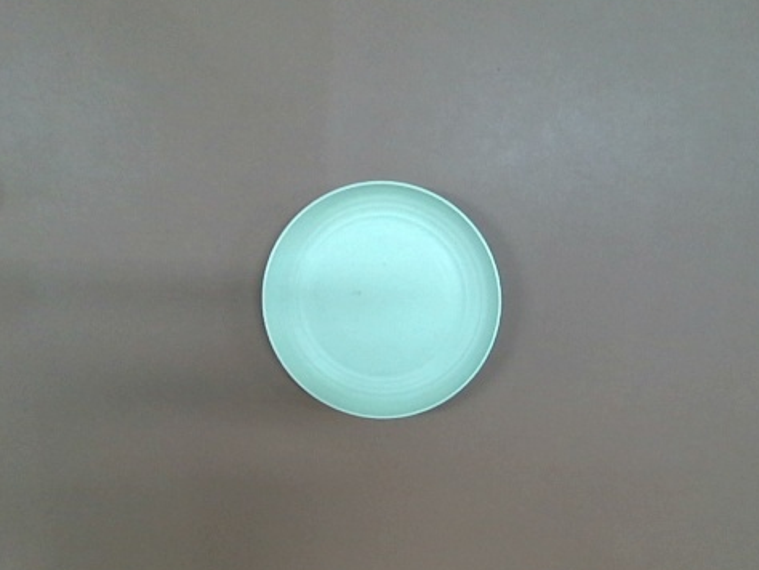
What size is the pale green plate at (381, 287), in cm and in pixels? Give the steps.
Real size ≈ 22.2 cm
Edge pixels: (263, 299), (500, 299)
Size in pixels = 500 - 263 = 237 px
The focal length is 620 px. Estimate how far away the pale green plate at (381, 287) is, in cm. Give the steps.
Distance from the camera = focal length * real size / size in pixels = 620 * 22.2 / 237 = 58.1 cm
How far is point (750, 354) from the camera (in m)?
0.60
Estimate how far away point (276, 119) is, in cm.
56.5
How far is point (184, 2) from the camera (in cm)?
54.4
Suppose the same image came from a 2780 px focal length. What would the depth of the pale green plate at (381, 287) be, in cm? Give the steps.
Distance from the camera = focal length * real size / size in pixels = 2780 * 22.2 / 237 = 260.4 cm
